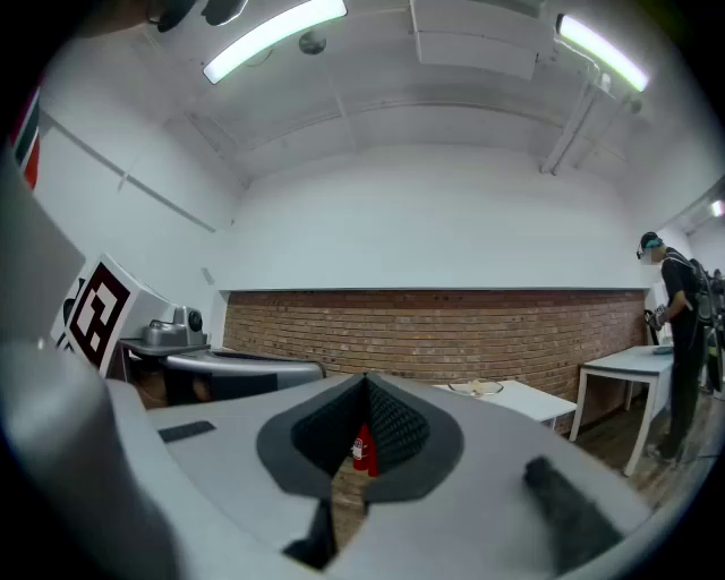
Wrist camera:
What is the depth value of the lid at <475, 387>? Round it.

about 3 feet

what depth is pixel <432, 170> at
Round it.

about 5 feet

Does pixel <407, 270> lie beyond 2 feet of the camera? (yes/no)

yes

